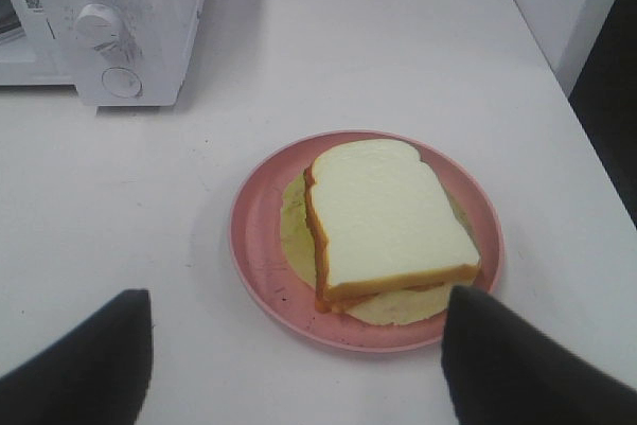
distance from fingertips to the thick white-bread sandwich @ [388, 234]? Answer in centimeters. 25.6 cm
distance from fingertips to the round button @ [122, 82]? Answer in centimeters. 44.1 cm
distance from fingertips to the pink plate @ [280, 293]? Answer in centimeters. 27.3 cm
